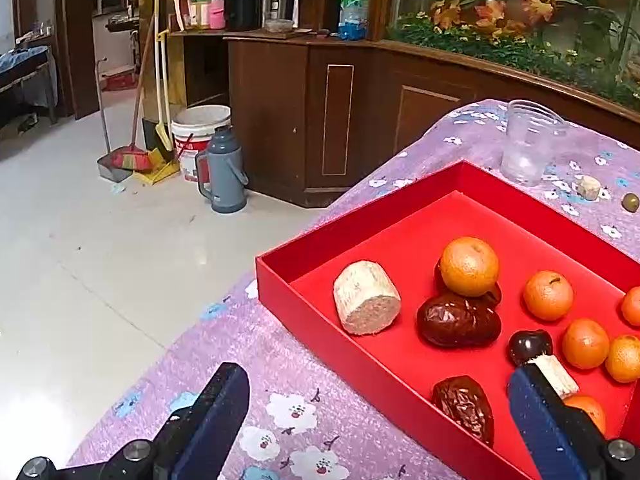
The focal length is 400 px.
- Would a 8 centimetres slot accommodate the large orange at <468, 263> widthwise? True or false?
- True
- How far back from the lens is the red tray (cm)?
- Roughly 31.9 centimetres
